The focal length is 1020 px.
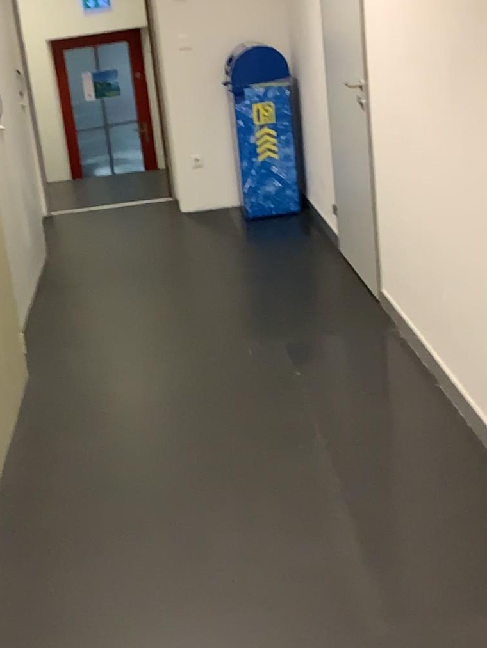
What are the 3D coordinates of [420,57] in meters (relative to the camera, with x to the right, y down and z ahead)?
(0.60, -0.90, 3.44)

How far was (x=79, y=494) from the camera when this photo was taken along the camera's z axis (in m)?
3.27

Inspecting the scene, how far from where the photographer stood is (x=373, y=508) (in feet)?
10.0

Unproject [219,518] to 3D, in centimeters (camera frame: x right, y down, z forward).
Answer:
(-7, 58, 308)

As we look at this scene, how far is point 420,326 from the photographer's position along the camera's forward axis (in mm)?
3951

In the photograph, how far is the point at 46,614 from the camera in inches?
106

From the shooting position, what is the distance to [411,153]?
12.4ft

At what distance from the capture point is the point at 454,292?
11.1ft

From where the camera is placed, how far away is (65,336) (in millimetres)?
4657

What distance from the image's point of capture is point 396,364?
4.05 metres

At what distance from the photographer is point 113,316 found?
486cm

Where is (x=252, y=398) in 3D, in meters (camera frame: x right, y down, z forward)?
(0.03, 0.28, 3.86)
